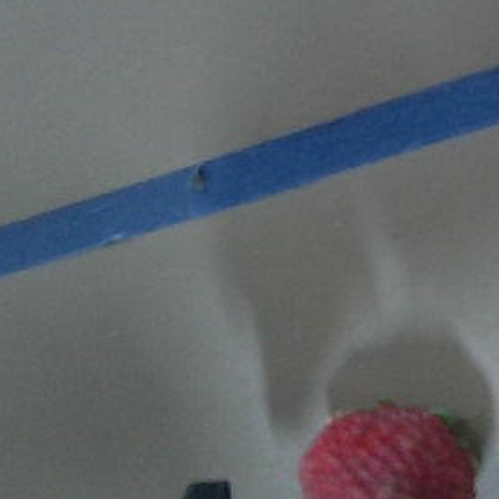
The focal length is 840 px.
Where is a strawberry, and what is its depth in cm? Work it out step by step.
Pixel: (386, 472)
Edge pixels: (304, 493), (474, 493)
Apparent size = 474 - 304 = 170 px
Real size ≈ 3.2 cm
Distance = focal length * real size / apparent size = 840 * 3.2 / 170 = 15.8 cm
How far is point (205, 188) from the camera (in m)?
0.161
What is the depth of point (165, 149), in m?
0.160
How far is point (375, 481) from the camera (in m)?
0.148
